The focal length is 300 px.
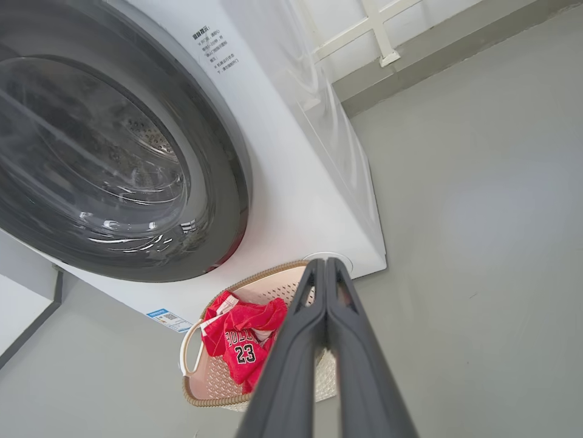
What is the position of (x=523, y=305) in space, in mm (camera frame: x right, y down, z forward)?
(375, 138, 437)

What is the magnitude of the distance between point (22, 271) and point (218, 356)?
5.604 feet

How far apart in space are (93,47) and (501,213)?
70.1 centimetres

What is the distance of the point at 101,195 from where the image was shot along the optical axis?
57.0 centimetres

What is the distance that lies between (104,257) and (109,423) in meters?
0.57

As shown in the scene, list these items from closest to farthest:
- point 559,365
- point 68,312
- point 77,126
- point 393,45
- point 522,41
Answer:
point 559,365
point 77,126
point 522,41
point 393,45
point 68,312

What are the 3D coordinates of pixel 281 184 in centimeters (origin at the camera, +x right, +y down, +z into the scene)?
(-1.6, -5.4, 48.0)

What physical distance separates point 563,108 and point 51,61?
38.37 inches

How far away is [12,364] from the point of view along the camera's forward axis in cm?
158.9

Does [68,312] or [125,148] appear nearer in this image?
[125,148]

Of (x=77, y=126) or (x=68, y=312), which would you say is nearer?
(x=77, y=126)

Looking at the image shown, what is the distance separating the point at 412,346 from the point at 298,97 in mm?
457

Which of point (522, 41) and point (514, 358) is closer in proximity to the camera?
point (514, 358)

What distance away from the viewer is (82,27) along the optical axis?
12.91 inches

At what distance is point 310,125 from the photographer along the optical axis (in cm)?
46.2

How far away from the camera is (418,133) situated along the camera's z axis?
3.012ft

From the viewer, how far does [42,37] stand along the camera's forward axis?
0.35 metres

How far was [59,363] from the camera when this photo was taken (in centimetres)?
125.0

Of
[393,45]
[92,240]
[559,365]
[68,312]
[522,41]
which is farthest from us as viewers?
[68,312]

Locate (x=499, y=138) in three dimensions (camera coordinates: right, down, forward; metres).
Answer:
(0.518, -0.202, 0.712)

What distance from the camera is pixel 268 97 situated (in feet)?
1.29

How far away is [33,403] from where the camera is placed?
1.15 meters

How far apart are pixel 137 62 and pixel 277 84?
0.16 meters
